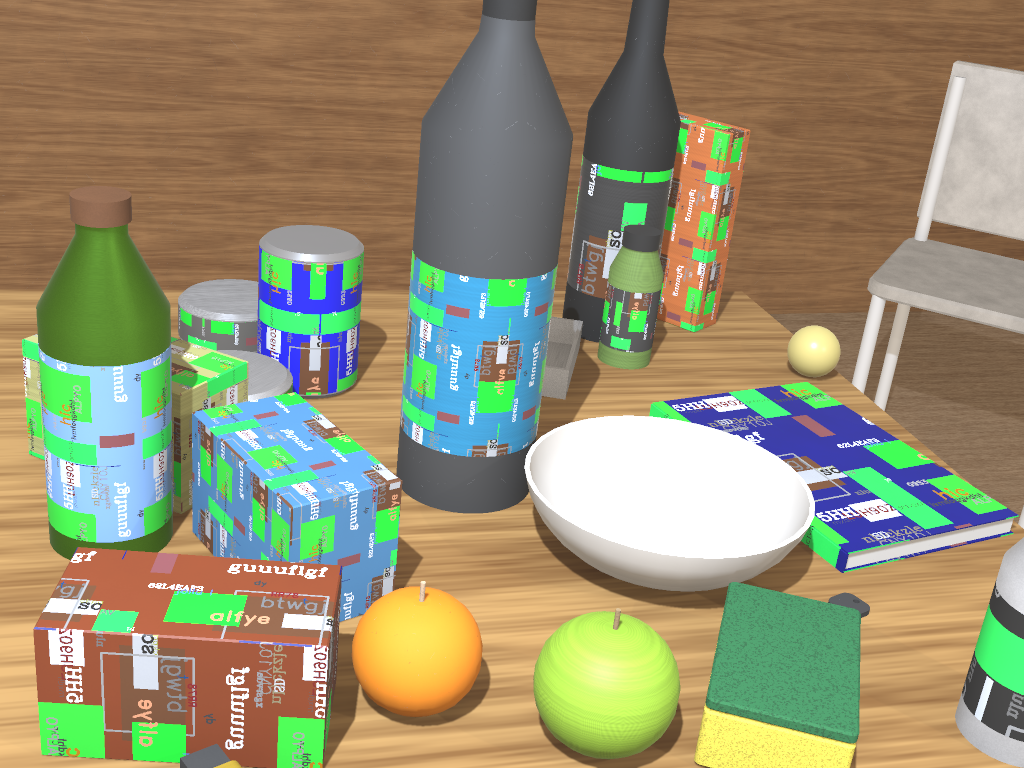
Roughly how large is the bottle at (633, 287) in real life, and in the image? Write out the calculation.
True size ≈ 11.7 cm
Edges: (621, 368), (643, 225)
Size in pixels = sqrt((643 - 621)^2 + (368 - 225)^2) = 145 px
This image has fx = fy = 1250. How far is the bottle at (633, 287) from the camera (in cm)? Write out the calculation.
Depth = focal length * true size / size in pixels = 1250 * 11.7 / 145 = 100.9 cm
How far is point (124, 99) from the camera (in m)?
2.838
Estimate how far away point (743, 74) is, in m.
3.264
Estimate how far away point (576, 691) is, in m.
0.556
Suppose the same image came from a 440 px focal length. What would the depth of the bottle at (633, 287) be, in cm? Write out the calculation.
Depth = focal length * true size / size in pixels = 440 * 11.7 / 145 = 35.5 cm
